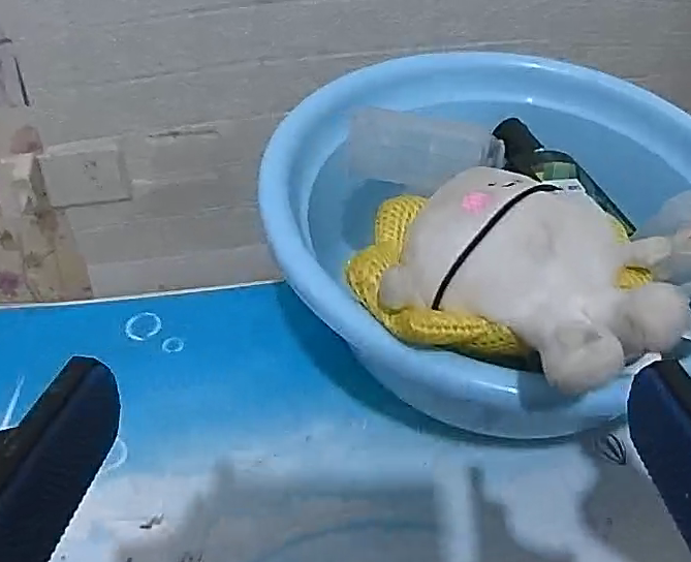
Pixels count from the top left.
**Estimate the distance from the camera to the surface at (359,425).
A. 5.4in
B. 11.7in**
B. 11.7in

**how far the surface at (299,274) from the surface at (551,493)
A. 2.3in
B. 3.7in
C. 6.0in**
C. 6.0in

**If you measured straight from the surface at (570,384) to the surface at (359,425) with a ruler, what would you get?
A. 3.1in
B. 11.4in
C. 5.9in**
C. 5.9in

